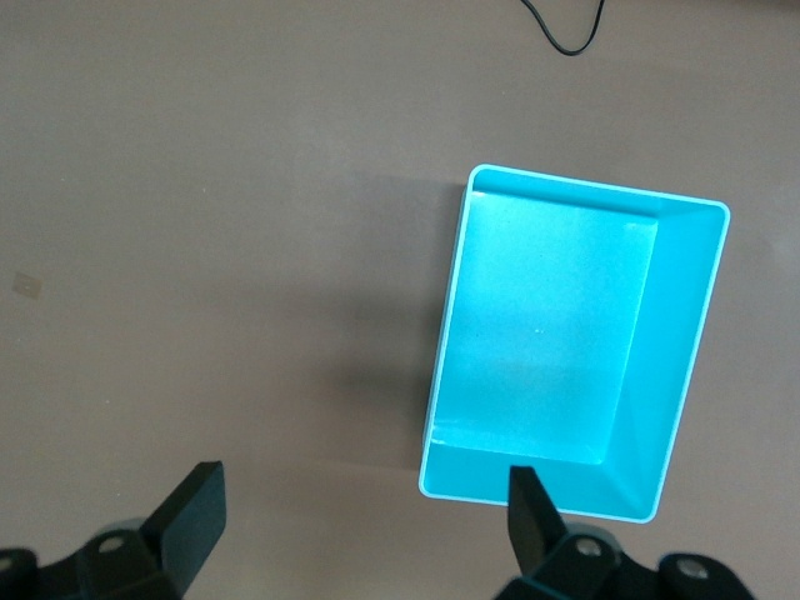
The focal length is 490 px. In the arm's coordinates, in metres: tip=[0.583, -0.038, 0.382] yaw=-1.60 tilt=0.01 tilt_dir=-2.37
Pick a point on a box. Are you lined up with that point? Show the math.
Box: pixel (563, 338)
Where the gripper would land: (387, 313)
Error right in the image ≈ 0.198 m
Error up in the image ≈ -0.030 m
Image right, in the arm's axes = (cos(yaw), sin(yaw)) = (cos(-1.60), sin(-1.60)) = (-0.029, -1.000)
Image up, in the arm's axes = (-sin(yaw), cos(yaw)) = (1.000, -0.029)
Move = error right × image right + error up × image up = 0.198 × (-0.029, -1.000) + (-0.030) × (1.000, -0.029) = (-0.036, -0.197) m
Target = tip + move = (0.583, -0.038) + (-0.036, -0.197) = (0.547, -0.235) m
Length of the move = √((-0.036)² + (-0.197)²) = 0.200 m
Lined up (within 0.02 m)? 0.200 ≥ 0.02, so no
